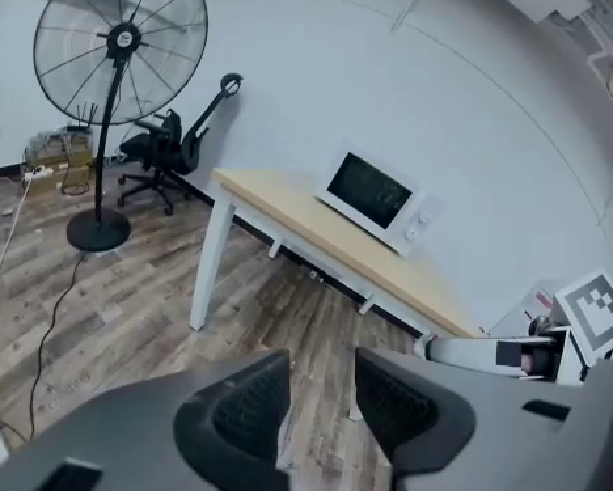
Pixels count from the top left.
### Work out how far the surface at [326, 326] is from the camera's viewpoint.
About 58.6 inches.

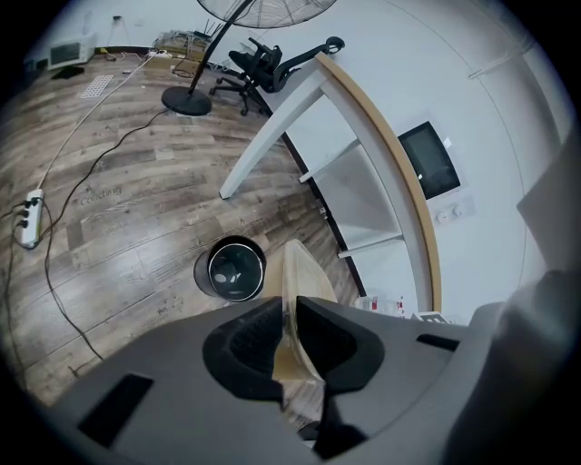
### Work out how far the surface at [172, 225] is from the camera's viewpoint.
About 22.3 inches.

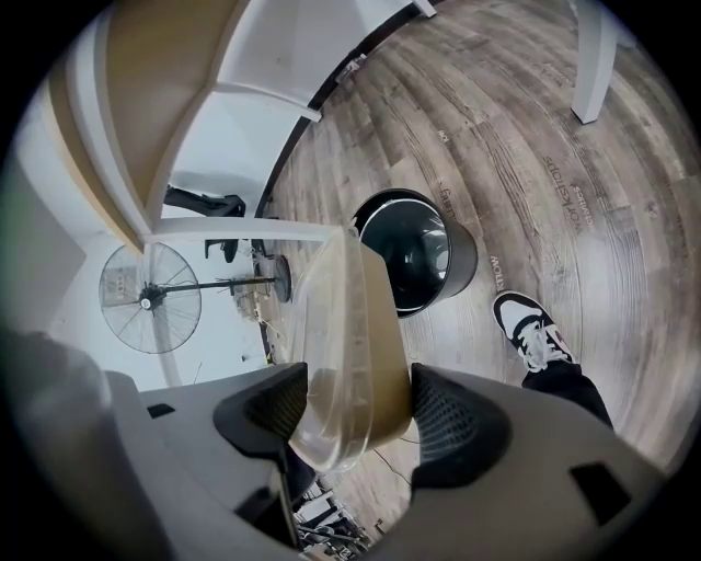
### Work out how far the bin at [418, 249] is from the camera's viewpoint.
About 20.2 inches.

